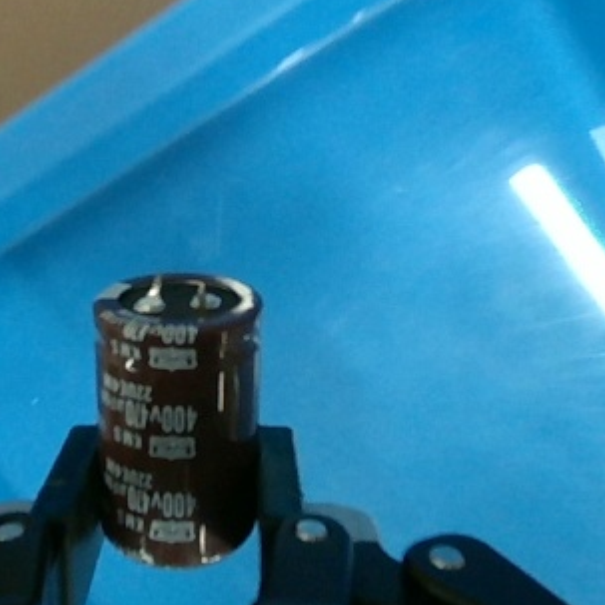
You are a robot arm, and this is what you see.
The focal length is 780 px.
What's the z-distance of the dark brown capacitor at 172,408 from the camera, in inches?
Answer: About 5 inches
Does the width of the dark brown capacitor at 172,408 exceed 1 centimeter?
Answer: Yes
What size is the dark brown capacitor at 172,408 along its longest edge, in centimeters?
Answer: About 5 centimeters
